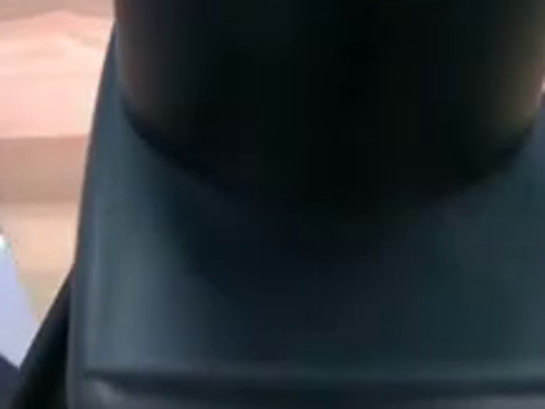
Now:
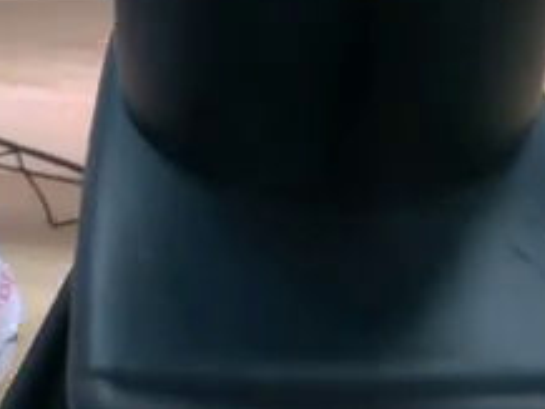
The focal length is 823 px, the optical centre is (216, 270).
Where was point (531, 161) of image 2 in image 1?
on the gripper
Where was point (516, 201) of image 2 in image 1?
on the gripper
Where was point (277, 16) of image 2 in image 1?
on the gripper
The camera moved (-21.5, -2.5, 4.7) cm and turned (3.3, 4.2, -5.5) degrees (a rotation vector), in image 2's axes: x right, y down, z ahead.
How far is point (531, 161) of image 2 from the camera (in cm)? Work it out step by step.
Same point in image 1: it moves with the camera, so can't triangulate
Depth by eye ~ 6.4 cm
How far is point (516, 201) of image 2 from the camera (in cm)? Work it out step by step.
Same point in image 1: it moves with the camera, so can't triangulate
Depth by eye ~ 6.1 cm
